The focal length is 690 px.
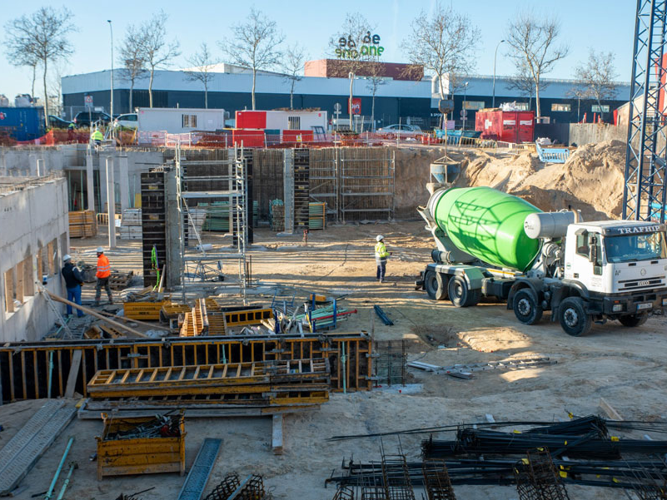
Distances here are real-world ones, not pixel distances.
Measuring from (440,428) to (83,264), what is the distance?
15359 millimetres

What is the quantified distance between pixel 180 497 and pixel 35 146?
30.9m

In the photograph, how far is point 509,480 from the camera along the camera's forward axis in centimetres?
800

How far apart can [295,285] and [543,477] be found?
14300mm

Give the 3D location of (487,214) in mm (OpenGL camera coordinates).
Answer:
(4122, 959, -18507)

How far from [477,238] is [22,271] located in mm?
11410

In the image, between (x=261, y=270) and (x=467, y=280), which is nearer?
(x=467, y=280)

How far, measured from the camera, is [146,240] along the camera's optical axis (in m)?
20.2

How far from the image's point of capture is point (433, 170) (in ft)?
75.5

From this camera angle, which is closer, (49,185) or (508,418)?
(508,418)

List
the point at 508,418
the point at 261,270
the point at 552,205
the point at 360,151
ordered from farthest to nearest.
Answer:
the point at 360,151 > the point at 552,205 > the point at 261,270 > the point at 508,418

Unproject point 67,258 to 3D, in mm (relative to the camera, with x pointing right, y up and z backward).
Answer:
(-6655, -208, -17214)

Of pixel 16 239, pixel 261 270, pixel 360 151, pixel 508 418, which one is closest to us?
pixel 508 418

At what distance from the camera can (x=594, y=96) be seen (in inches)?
2823

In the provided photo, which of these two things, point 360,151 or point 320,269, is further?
point 360,151

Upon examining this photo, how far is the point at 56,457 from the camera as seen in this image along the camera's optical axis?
882 centimetres

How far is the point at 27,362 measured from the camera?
12026 mm

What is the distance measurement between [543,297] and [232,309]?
749cm

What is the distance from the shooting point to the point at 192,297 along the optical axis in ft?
64.3

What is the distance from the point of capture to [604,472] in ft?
26.2

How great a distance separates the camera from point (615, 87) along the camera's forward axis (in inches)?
2954

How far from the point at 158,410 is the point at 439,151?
31550 millimetres

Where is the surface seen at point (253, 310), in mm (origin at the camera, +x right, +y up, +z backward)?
(-1890, -1437, -16318)
